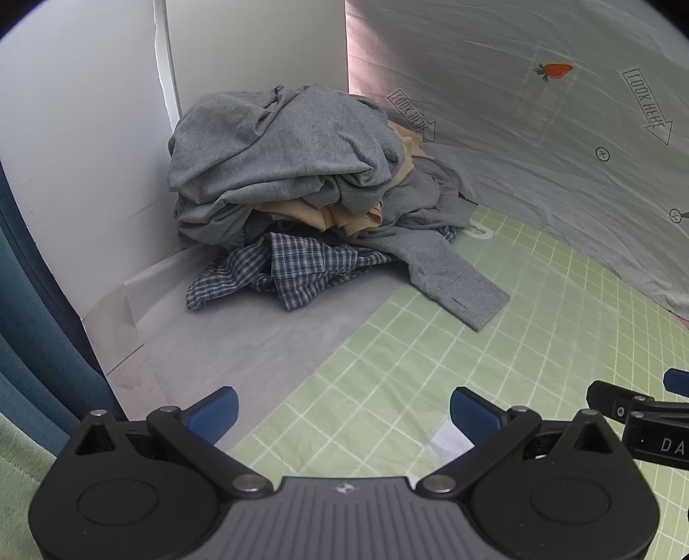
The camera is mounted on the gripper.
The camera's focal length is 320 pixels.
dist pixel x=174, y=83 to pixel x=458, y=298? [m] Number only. 0.505
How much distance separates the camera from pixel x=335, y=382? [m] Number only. 0.331
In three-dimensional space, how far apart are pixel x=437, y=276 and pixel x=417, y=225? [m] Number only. 0.094
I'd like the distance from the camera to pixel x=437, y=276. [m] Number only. 0.435
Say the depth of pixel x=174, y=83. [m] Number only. 0.321
